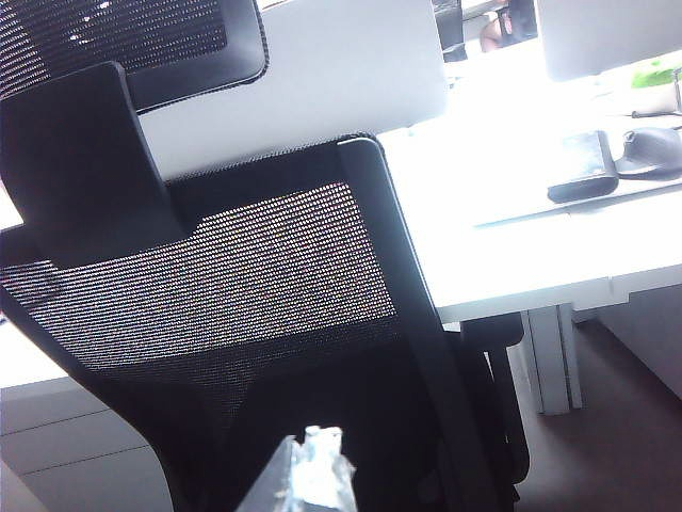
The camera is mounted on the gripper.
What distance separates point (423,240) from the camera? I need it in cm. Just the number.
69.1
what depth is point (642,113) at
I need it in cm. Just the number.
84.2
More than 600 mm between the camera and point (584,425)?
yes
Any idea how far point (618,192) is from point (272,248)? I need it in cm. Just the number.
46.3
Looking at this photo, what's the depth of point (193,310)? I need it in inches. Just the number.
19.3
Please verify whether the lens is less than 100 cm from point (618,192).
yes
